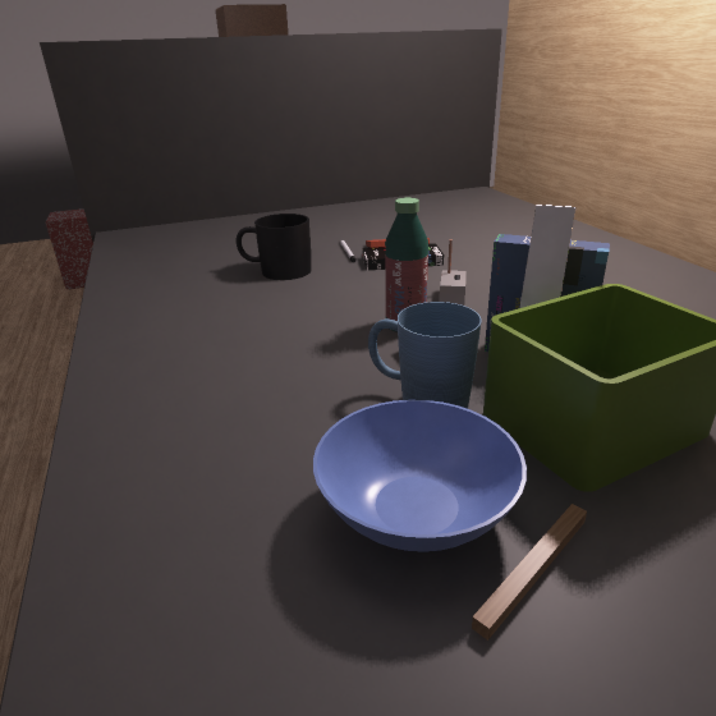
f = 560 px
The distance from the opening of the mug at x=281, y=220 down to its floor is 3.4 in.
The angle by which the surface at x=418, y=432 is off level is 54 deg.
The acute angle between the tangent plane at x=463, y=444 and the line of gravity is 36 deg.
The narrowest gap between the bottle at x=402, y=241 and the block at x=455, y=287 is 2.0 in.
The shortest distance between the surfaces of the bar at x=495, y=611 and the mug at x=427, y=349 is 6.2 in.
